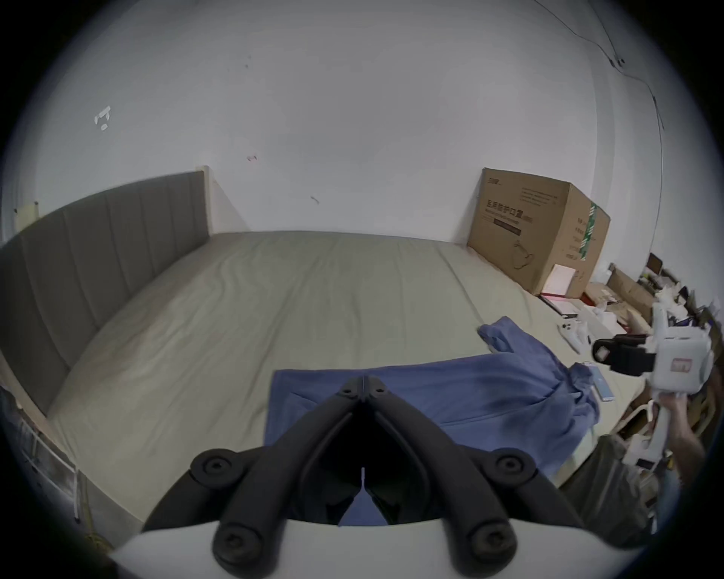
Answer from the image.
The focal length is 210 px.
Please report the distance between the lens and pixel [335, 198]. -> around 100.7 cm
Relative to the camera, is pixel [225, 398] nearer than pixel [427, 369]? -> yes
Please identify which of pixel [442, 341] and pixel [353, 201] is nearest the camera. -> pixel [442, 341]
What is the depth value of pixel [210, 400]? -> around 24.5 cm
